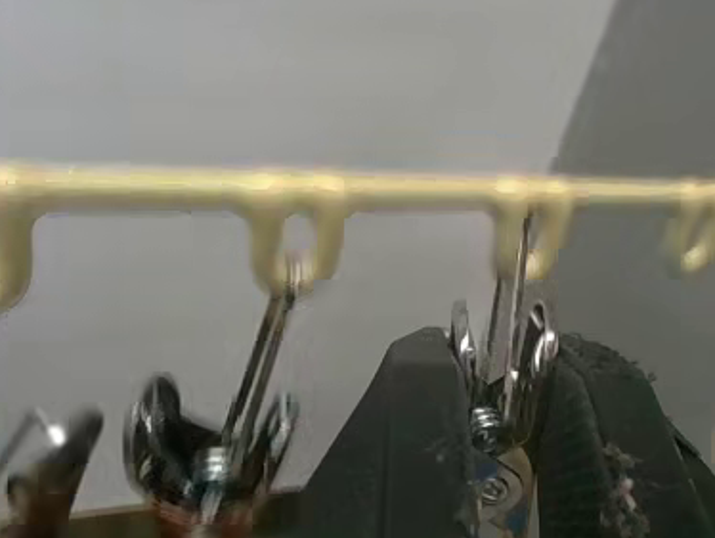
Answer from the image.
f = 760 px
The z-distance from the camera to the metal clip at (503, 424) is 9.0 cm.
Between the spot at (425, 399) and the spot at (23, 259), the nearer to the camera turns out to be the spot at (425, 399).
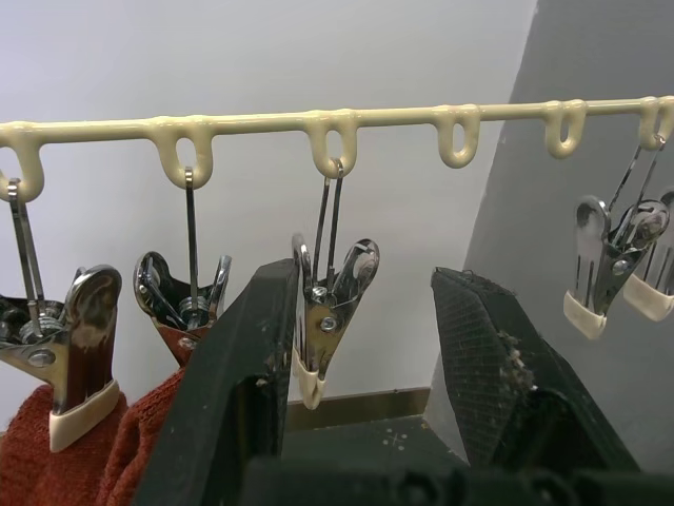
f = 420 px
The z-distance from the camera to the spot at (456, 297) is 9.0 cm.
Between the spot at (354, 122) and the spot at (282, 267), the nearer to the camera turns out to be the spot at (282, 267).
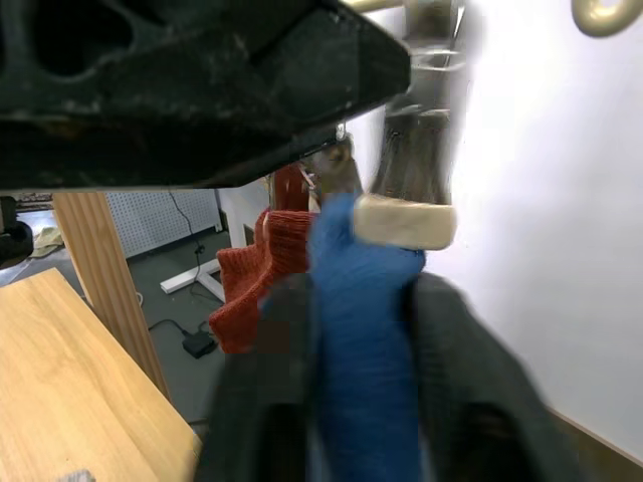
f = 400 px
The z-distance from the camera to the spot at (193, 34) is 6.7 cm.
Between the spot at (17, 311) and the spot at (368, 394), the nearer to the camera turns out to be the spot at (368, 394).
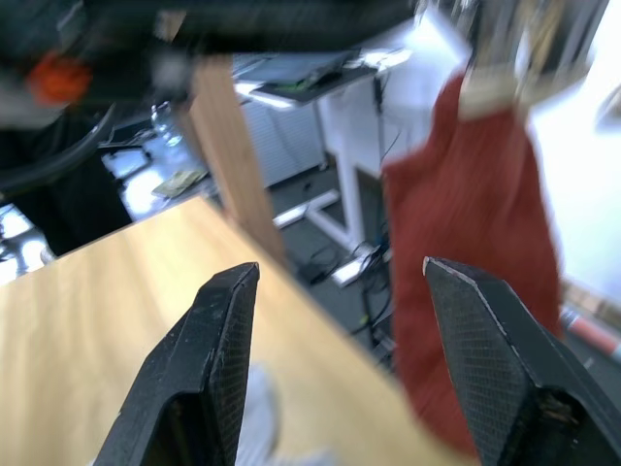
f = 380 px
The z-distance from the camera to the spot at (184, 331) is 6.8 cm.
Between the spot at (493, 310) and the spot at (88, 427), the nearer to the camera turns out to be the spot at (493, 310).
